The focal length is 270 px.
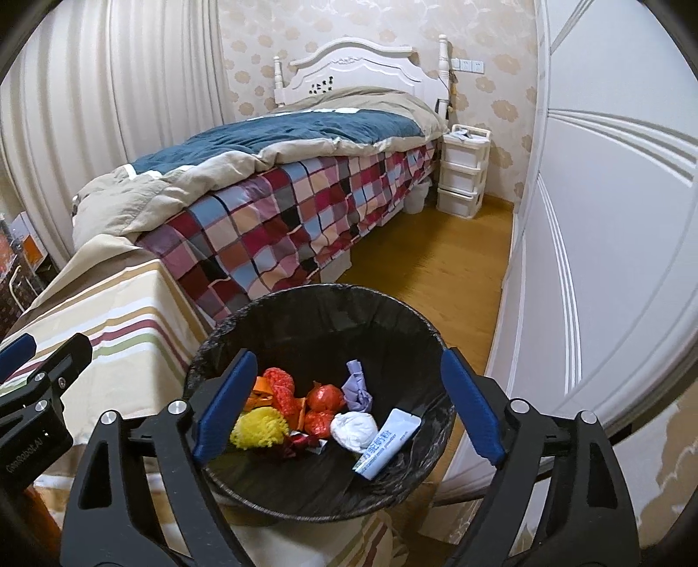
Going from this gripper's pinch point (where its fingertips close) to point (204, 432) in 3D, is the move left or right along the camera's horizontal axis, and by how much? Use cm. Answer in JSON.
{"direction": "left", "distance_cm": 4.4}

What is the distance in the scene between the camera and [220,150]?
1.657ft

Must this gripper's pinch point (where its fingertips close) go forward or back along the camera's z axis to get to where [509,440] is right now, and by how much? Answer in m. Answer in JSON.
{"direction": "back", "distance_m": 0.072}

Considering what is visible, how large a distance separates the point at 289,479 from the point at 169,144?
2.32 metres

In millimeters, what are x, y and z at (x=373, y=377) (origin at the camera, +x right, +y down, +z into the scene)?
(29, 120, 324)

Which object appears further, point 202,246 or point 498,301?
point 498,301

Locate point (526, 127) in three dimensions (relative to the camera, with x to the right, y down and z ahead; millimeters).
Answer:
(1188, -1039, 1295)

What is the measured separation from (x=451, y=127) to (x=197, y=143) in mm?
1595

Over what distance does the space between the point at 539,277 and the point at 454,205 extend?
1230mm

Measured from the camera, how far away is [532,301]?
0.50 m

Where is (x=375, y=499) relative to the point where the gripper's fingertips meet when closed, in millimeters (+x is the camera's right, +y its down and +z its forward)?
(18, 130, 26)

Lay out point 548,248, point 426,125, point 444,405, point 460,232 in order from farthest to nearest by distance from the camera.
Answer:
1. point 460,232
2. point 426,125
3. point 548,248
4. point 444,405

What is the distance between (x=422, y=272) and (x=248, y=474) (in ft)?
3.75

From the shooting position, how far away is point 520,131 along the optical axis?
134.1 centimetres

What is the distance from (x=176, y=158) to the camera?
731 millimetres

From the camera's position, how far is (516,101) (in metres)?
1.23

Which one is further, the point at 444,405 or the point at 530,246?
the point at 530,246

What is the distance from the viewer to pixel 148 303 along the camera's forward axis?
0.730ft

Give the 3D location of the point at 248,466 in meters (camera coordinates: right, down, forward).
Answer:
(-0.106, 0.195, 0.219)

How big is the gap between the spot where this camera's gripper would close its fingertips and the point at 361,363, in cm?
21.4

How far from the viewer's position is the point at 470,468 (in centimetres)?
38.9

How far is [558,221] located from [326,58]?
217.2 cm

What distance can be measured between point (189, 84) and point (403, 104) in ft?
5.68

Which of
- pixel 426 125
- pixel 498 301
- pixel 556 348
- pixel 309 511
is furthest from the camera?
pixel 426 125

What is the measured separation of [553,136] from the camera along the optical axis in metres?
0.52

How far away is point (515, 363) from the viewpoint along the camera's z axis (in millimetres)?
461

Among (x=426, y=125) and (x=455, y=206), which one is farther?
(x=455, y=206)
